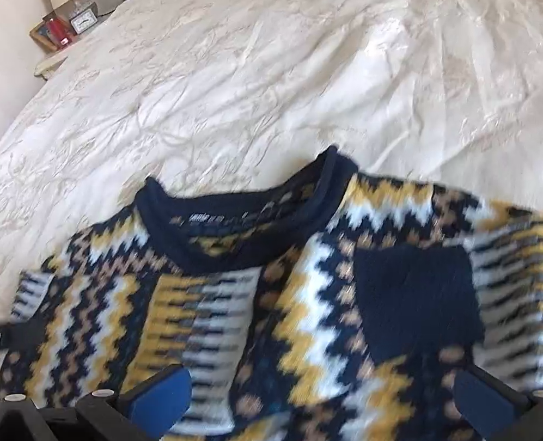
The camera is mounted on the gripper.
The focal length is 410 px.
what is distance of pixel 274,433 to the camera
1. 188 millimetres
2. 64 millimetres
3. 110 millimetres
1.
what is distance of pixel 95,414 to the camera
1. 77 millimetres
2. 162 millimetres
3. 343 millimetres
1.
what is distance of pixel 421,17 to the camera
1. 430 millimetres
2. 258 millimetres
1.
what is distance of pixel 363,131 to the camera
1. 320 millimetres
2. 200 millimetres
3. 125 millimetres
1.
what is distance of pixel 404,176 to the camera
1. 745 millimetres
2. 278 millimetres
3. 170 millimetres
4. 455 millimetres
2.
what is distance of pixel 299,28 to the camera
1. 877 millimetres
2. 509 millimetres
2.
